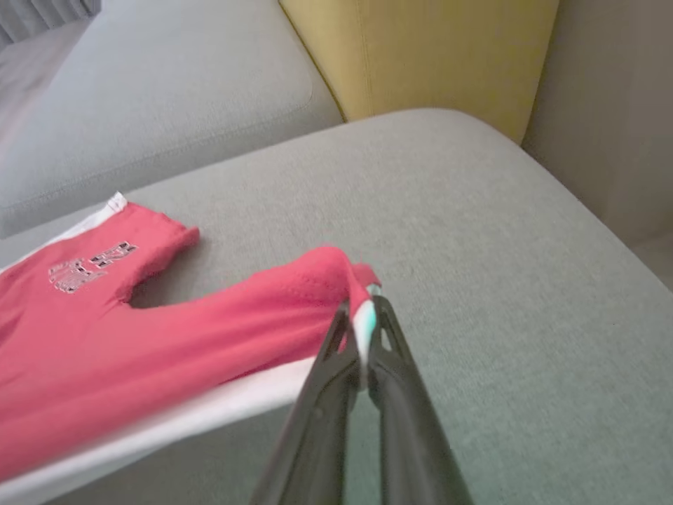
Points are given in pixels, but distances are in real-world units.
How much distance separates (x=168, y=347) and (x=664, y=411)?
28.5 cm

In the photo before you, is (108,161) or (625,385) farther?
(108,161)

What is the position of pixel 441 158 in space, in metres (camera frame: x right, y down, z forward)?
(0.106, -0.094, 0.350)

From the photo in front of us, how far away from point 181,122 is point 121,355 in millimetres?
426

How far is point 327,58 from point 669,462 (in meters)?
0.562

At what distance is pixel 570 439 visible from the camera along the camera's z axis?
17.5 centimetres

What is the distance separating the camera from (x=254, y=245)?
0.295 meters

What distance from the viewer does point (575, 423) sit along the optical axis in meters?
0.179

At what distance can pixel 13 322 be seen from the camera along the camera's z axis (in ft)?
0.875

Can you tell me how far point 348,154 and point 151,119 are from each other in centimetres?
34.4

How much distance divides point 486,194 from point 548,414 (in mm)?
191

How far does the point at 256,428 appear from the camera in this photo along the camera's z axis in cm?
19.9

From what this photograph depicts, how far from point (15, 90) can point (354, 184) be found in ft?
8.207

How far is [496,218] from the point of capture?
0.285 metres

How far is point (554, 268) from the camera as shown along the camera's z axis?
24.5 cm

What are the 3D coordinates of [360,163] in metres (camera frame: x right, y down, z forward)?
(0.025, -0.090, 0.359)

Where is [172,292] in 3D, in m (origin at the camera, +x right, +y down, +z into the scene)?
(-0.127, 0.031, 0.276)

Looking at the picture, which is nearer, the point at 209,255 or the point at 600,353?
the point at 600,353

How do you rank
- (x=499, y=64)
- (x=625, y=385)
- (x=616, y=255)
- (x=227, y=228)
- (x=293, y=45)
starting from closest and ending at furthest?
(x=625, y=385) → (x=616, y=255) → (x=227, y=228) → (x=499, y=64) → (x=293, y=45)

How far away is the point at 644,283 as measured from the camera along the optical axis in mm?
229

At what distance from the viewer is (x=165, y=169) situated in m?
0.522

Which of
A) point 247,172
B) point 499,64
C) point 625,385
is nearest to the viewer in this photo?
point 625,385
